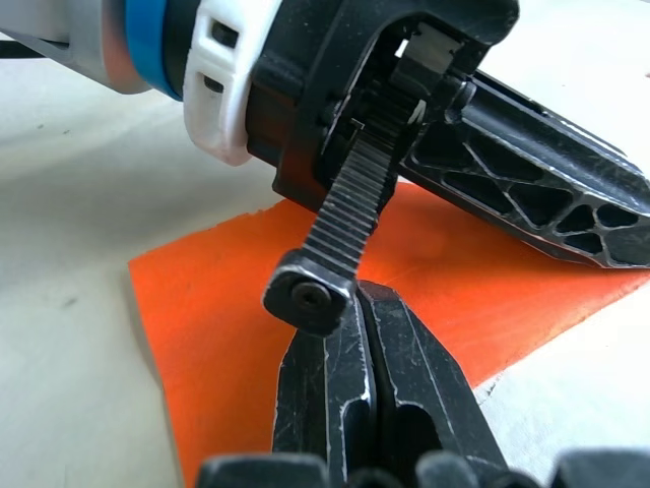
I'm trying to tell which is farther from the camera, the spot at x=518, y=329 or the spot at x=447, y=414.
From the camera's viewpoint, the farther of the spot at x=518, y=329 and the spot at x=447, y=414 is the spot at x=518, y=329.

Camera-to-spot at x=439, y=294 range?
The scene depth at the spot at x=439, y=294 is 103 mm.

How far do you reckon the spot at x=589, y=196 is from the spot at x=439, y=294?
Straight-line distance, the spot at x=589, y=196 to the spot at x=439, y=294: 41 mm.

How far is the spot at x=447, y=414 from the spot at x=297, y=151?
Going straight from the spot at x=447, y=414 to the spot at x=297, y=151 covers 58 mm.

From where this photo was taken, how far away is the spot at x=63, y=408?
From the lens, the spot at x=63, y=408 is about 93 mm away.

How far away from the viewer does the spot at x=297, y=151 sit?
Measured from the camera, the spot at x=297, y=151 is 86 mm away.

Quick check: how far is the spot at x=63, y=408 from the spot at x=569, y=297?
As the crow flies, the spot at x=63, y=408 to the spot at x=569, y=297 is 128 mm.

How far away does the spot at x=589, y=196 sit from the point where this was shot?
The camera sees the spot at x=589, y=196 at a depth of 89 mm.

